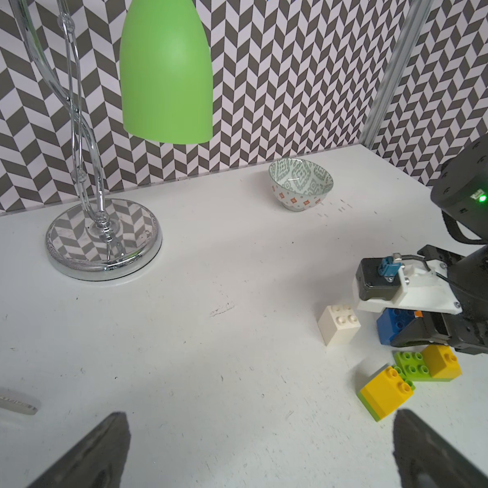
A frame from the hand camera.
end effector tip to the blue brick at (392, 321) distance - 29.5 centimeters
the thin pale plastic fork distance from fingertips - 25.1 centimeters
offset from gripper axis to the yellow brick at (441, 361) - Right by 21.8 centimeters, then down by 14.3 centimeters
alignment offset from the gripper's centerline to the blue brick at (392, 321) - Right by 17.9 centimeters, then down by 12.3 centimeters
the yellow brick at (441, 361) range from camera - 30.2 centimeters
